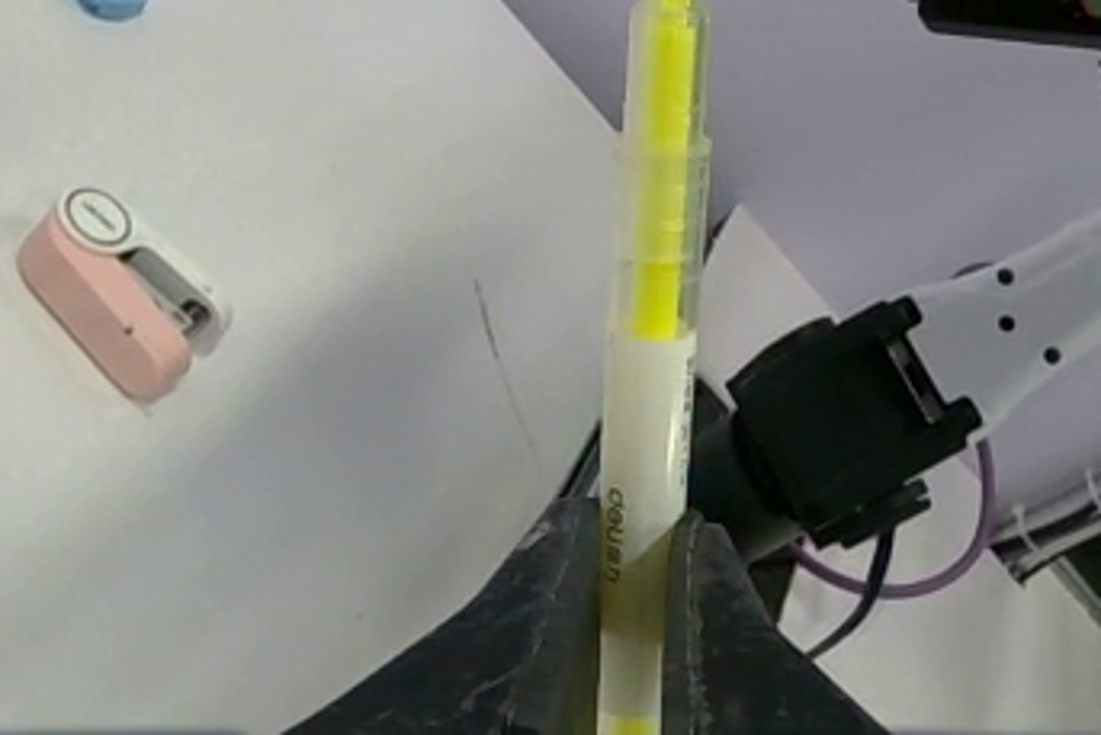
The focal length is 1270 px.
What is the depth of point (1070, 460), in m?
0.845
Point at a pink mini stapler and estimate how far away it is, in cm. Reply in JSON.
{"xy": [120, 293], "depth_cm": 39.0}
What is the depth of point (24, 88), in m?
0.434
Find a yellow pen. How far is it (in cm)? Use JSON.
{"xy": [662, 165], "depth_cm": 13.0}
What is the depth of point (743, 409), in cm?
51.6
